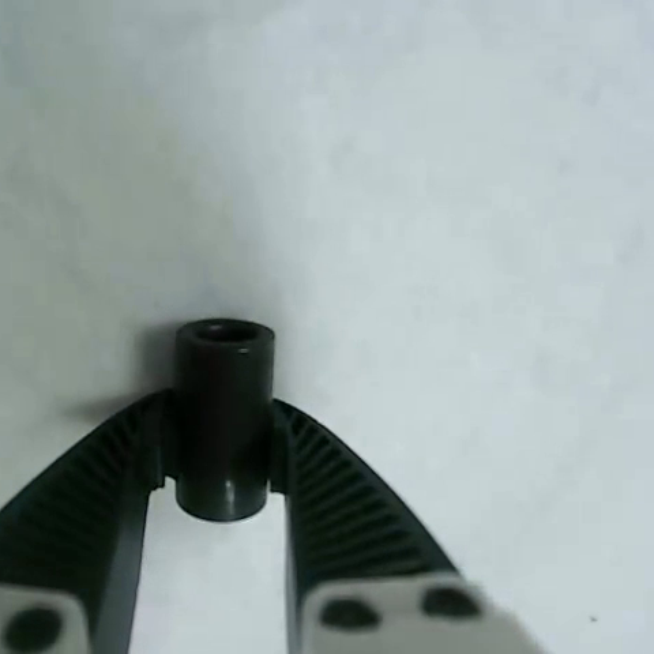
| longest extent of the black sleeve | 0.041m |
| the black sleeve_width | 0.019m |
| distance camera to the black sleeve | 0.118m |
